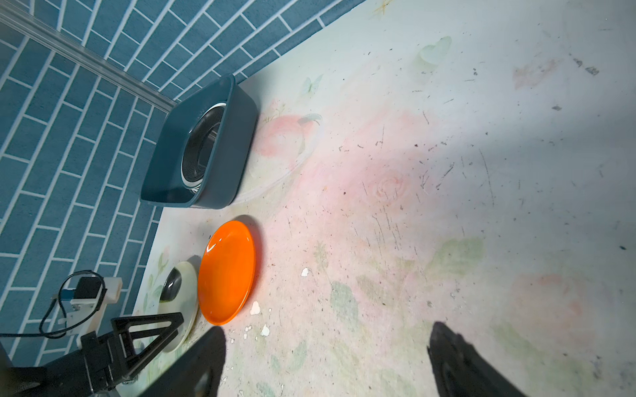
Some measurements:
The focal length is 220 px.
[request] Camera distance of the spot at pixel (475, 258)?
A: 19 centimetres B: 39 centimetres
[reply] A: 19 centimetres
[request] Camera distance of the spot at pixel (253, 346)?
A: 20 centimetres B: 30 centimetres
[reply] B: 30 centimetres
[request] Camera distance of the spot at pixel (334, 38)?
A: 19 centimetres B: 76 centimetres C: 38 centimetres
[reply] C: 38 centimetres
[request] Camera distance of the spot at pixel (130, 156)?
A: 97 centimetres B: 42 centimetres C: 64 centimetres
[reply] C: 64 centimetres
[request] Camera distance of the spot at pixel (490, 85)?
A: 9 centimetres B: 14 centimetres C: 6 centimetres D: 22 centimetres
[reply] D: 22 centimetres
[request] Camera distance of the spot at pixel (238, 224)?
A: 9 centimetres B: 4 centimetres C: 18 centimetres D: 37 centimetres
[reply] D: 37 centimetres
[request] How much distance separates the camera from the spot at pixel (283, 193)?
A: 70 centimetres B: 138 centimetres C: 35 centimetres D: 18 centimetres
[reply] C: 35 centimetres
